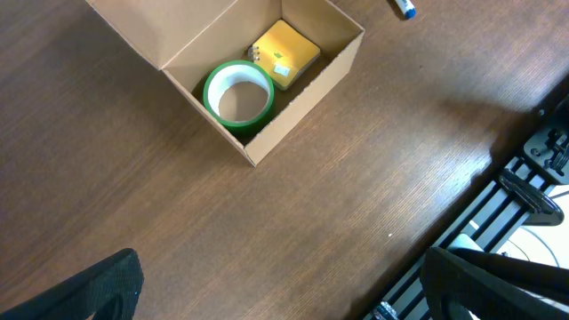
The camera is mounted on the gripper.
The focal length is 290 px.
1. To keep clear of the green tape roll, which way should the gripper head, left or right, from the camera's view?
right
2. For the green tape roll to stay on its side of the gripper but get farther away, must it move left or right in the camera's view?
left
